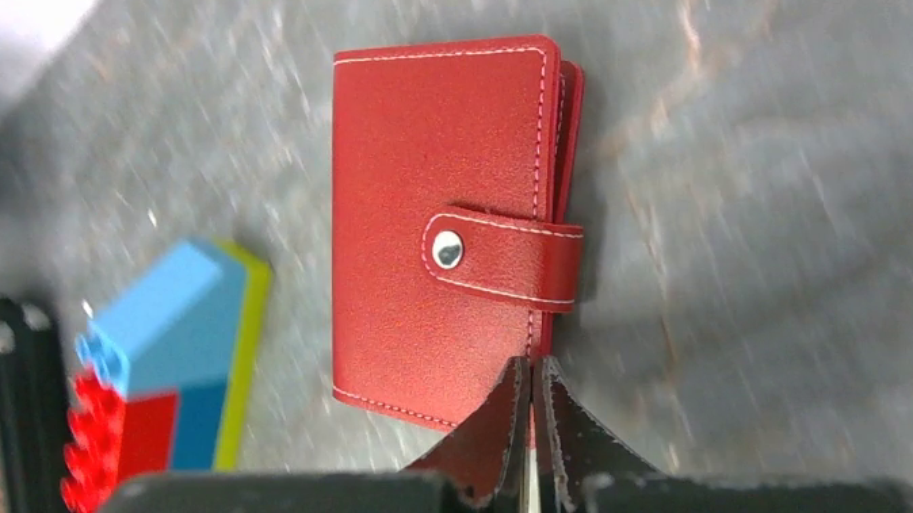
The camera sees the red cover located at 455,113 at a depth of 15.0 cm.
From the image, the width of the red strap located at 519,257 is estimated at 2.0 cm.
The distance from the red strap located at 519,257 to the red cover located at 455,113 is 4.2 cm.
